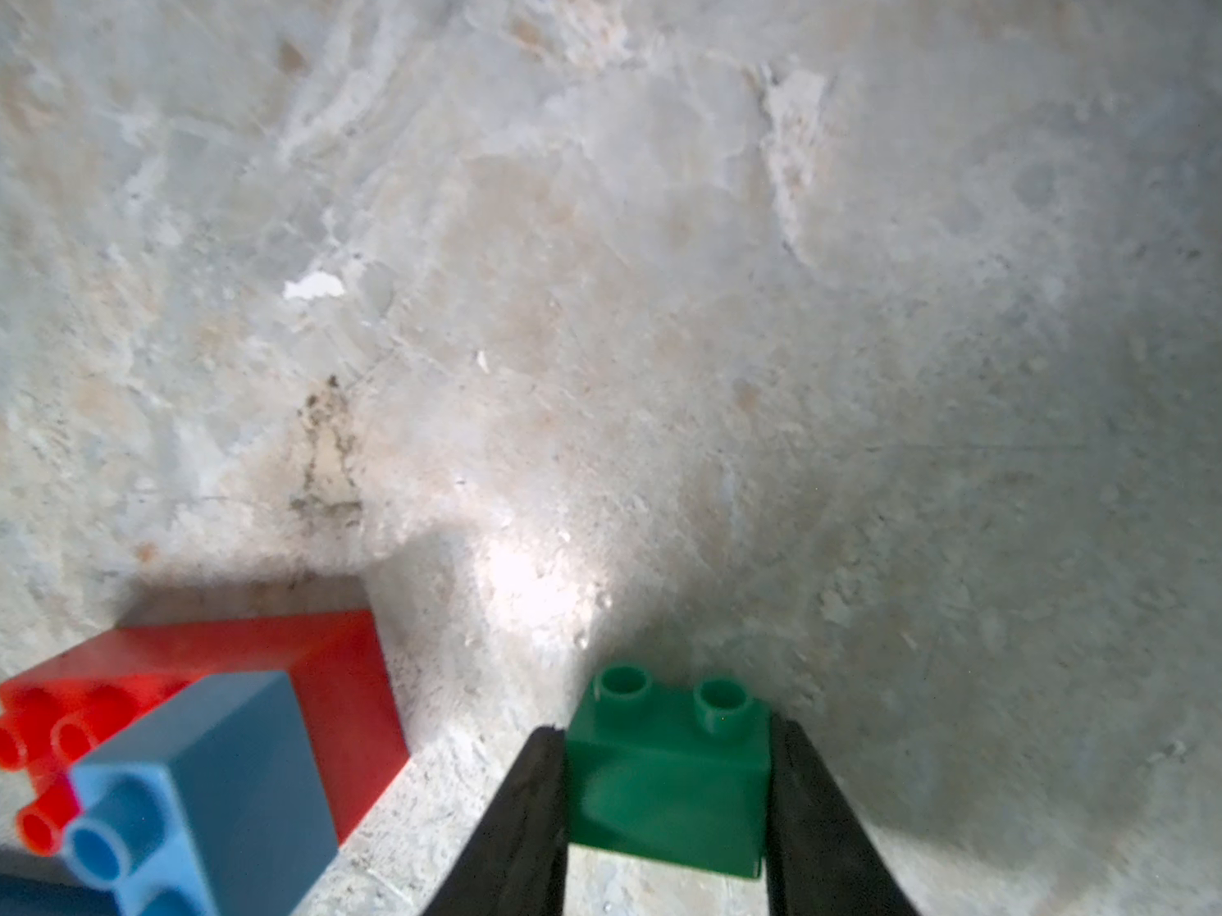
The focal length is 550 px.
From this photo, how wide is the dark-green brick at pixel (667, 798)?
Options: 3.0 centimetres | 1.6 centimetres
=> 3.0 centimetres
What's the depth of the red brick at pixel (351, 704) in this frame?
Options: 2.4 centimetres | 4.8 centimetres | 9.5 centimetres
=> 9.5 centimetres
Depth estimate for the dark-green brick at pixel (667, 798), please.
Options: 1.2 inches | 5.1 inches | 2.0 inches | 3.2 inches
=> 3.2 inches
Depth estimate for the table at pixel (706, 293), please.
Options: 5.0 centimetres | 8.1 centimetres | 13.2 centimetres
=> 8.1 centimetres
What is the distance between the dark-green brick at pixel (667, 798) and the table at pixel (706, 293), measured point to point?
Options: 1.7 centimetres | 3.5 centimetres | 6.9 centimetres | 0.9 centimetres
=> 6.9 centimetres
